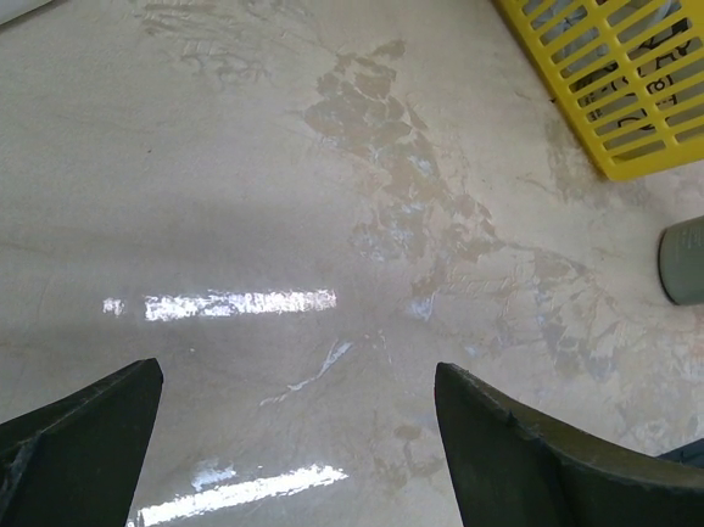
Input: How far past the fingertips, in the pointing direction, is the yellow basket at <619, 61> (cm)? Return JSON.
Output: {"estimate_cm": 28.3}
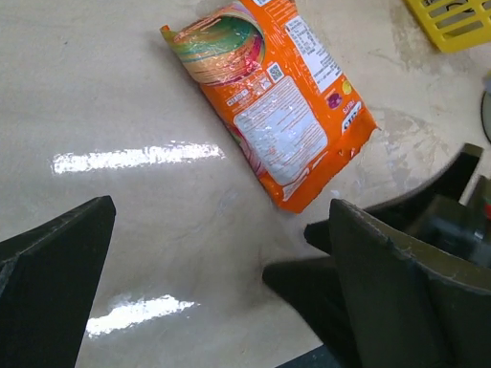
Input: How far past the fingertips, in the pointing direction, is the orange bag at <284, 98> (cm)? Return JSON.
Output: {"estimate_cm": 12.2}
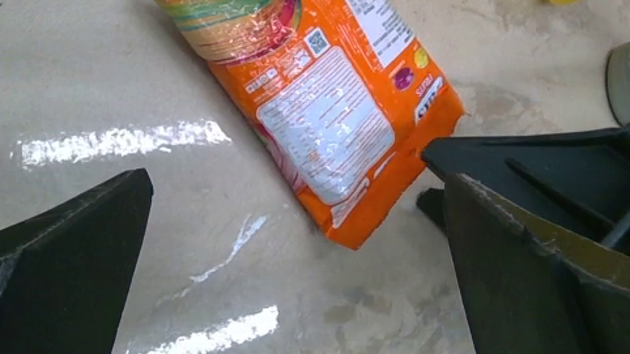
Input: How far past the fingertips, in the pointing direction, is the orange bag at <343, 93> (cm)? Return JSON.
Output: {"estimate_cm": 9.4}
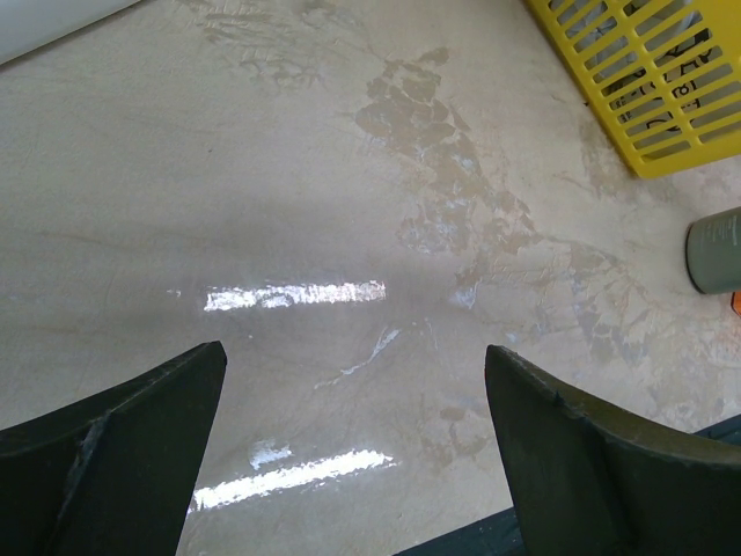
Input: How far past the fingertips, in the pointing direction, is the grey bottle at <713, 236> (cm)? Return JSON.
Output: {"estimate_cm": 23.1}
